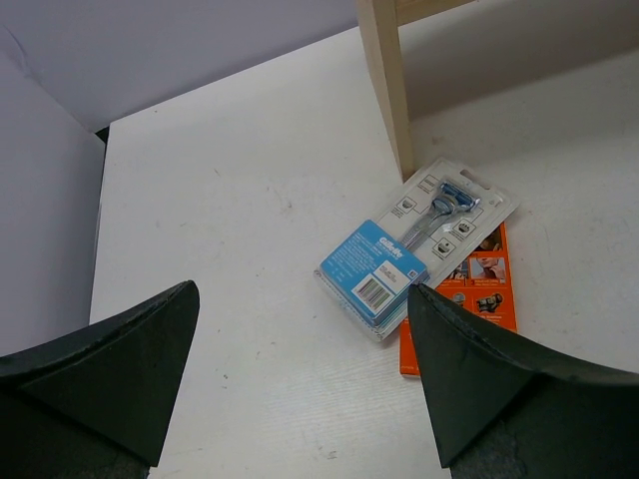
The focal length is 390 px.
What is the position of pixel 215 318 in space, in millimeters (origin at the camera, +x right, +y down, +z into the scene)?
(-116, 85, 446)

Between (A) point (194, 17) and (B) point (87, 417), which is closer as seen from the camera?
(B) point (87, 417)

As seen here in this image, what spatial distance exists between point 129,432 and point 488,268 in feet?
1.09

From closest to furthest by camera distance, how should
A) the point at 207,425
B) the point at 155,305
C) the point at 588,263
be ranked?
1. the point at 155,305
2. the point at 588,263
3. the point at 207,425

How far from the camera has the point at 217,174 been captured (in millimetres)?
544

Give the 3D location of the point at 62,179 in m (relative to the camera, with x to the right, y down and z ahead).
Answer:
(-0.385, -0.098, 0.586)

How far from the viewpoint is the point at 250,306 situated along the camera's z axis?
1.443 ft

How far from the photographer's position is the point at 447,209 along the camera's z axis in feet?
1.27

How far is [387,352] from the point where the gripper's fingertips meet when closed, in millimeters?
254

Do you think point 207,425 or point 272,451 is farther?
point 207,425

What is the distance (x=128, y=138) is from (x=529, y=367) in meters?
0.69

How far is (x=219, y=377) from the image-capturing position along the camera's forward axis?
16.31 inches

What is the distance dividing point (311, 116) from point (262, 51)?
165mm

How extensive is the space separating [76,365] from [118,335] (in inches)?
0.66

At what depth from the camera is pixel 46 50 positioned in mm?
550

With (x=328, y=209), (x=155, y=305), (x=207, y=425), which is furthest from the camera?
(x=328, y=209)

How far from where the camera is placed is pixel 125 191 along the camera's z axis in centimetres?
58.3

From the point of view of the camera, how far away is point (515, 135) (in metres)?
0.44

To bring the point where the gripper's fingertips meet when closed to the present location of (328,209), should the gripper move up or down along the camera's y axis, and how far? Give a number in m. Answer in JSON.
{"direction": "up", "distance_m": 0.059}

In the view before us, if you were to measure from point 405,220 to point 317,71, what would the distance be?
11.93 inches

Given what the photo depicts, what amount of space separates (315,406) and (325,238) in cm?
18.0

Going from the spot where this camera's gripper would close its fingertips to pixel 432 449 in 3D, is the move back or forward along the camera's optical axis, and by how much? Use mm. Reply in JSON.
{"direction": "forward", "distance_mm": 182}

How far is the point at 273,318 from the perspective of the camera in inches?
16.77

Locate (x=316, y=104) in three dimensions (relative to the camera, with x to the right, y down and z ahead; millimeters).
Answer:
(-2, -195, 547)

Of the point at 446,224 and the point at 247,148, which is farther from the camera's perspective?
the point at 247,148

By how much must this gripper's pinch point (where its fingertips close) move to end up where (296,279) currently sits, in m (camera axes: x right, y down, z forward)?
(-0.019, 0.023, 0.289)

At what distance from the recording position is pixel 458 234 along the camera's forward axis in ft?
1.24
